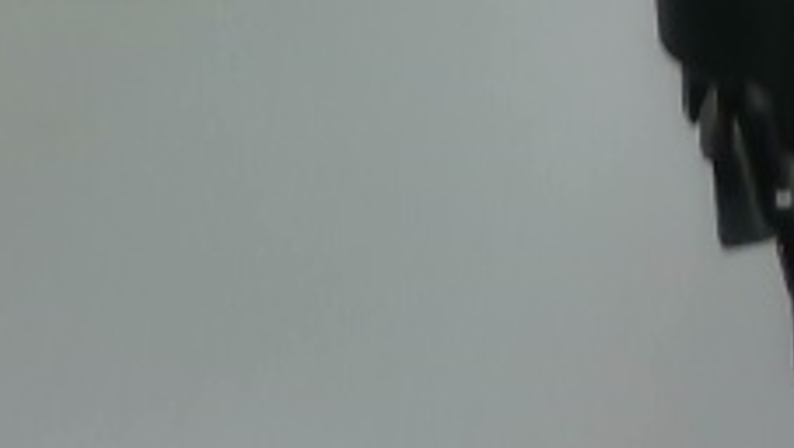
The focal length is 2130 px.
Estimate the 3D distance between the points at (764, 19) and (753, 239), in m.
0.16
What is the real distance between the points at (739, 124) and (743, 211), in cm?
9.9
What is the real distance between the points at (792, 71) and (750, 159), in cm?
4.1
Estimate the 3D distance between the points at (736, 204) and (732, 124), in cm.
9.4
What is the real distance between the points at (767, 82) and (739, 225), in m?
0.13
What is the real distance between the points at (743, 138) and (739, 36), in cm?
4.7
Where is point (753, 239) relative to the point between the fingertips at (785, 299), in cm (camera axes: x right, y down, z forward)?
-0.1, -2.2, 3.7
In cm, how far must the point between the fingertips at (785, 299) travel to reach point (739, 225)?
4.4
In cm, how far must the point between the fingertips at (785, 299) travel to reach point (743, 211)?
4.5
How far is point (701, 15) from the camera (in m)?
0.71
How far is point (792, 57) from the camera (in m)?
0.71
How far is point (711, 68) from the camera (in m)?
0.72
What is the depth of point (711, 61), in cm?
72.0
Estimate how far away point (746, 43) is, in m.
0.71
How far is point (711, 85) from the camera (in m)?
0.77
